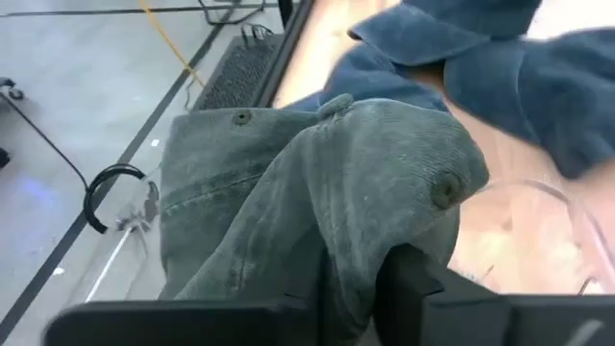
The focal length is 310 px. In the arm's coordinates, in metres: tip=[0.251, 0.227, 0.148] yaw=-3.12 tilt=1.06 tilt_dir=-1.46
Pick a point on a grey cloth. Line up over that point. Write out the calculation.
Grey cloth: pixel (357, 173)
Where the gripper would land: (338, 230)
Gap right in the picture ≈ 0.008 m
Gap up in the picture ≈ 0.001 m
Picture right, in the arm's axes = (cos(yaw), sin(yaw)) = (cos(-3.12), sin(-3.12)) = (-1.000, -0.022)
Picture up, in the arm's axes = (-sin(yaw), cos(yaw)) = (0.022, -1.000)
Move = gap right × picture right + gap up × picture up = 0.008 × (-1.000, -0.022) + 0.001 × (0.022, -1.000) = (-0.008, -0.001) m
New position = tip + move = (0.251, 0.227) + (-0.008, -0.001) = (0.243, 0.226) m
Length of the move = √((-0.008)² + (-0.001)²) = 0.008 m
Already lined up (within 0.02 m)? 0.008 < 0.02, so yes
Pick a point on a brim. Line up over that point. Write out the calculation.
Brim: pixel (481, 71)
Where the gripper would land: (338, 230)
Gap right in the picture ≈ 0.160 m
Gap up in the picture ≈ 0.248 m
Picture right, in the arm's axes = (cos(yaw), sin(yaw)) = (cos(-3.12), sin(-3.12)) = (-1.000, -0.022)
Picture up, in the arm's axes = (-sin(yaw), cos(yaw)) = (0.022, -1.000)
Move = gap right × picture right + gap up × picture up = 0.160 × (-1.000, -0.022) + 0.248 × (0.022, -1.000) = (-0.155, -0.252) m
New position = tip + move = (0.251, 0.227) + (-0.155, -0.252) = (0.096, -0.025) m
Length of the move = √((-0.155)² + (-0.252)²) = 0.296 m
Already lined up (within 0.02 m)? 0.296 ≥ 0.02, so no
